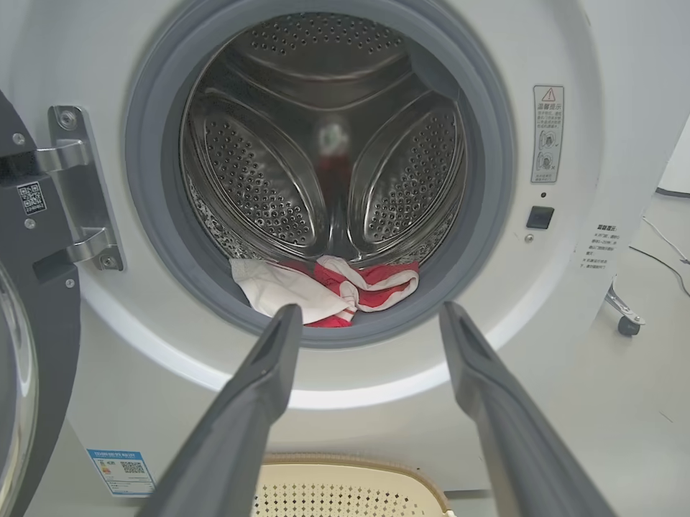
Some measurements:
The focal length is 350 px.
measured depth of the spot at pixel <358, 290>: 396 millimeters
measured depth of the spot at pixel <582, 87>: 273 millimeters
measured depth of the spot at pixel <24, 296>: 250 millimeters
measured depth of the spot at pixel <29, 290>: 255 millimeters
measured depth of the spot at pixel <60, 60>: 257 millimeters
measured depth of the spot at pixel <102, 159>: 292 millimeters
